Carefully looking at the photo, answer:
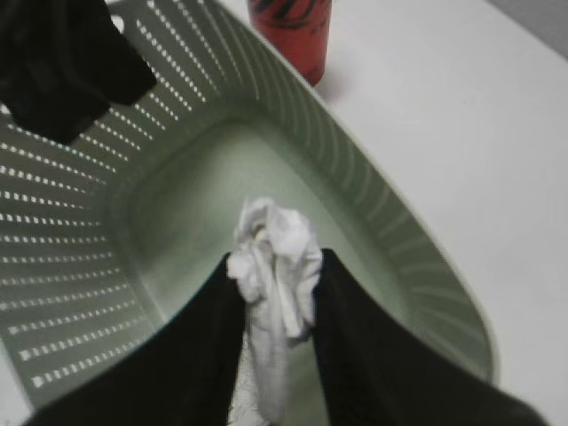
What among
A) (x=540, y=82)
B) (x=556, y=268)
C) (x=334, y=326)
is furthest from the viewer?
(x=540, y=82)

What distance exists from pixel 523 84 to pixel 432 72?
0.221 feet

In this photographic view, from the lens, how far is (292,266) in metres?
0.110

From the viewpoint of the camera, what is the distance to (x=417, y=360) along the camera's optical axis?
70mm

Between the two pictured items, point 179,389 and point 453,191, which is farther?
point 453,191

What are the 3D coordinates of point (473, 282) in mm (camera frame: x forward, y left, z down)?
(286, -122, 56)

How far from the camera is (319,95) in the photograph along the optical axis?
0.349 m

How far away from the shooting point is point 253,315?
0.113 metres

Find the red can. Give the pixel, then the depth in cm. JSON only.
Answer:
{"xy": [290, 32], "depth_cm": 28.8}

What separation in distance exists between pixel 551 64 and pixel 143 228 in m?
0.330

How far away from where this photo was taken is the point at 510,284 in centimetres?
28.4

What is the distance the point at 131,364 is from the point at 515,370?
26.7cm

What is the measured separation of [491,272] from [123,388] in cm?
27.5

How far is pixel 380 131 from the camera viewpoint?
33.1 centimetres

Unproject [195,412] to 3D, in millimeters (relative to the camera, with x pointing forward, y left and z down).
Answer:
(59, 12, 29)

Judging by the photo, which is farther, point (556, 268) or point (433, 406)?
point (556, 268)

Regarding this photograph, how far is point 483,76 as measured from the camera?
341mm

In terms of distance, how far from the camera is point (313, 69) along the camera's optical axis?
0.331 metres
